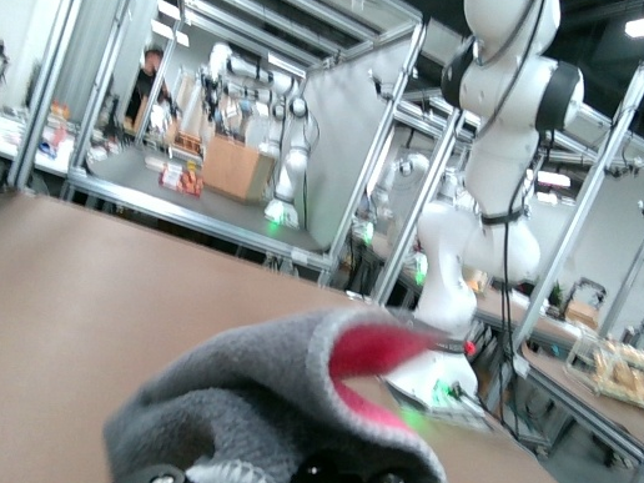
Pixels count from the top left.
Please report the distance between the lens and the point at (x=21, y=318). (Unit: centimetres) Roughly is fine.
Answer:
In camera coordinates, the point at (x=21, y=318) has a depth of 70 centimetres.
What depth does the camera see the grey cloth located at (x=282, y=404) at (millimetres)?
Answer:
From the viewpoint of this photo, the grey cloth located at (x=282, y=404) is 129 millimetres away.
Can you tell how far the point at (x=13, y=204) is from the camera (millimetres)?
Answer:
The depth of the point at (x=13, y=204) is 1234 millimetres.
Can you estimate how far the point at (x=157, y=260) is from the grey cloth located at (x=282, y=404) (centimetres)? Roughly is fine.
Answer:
The real-world distance between the grey cloth located at (x=282, y=404) and the point at (x=157, y=260) is approximately 118 centimetres.
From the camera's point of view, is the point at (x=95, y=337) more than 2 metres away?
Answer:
no
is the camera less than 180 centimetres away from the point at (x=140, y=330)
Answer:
yes
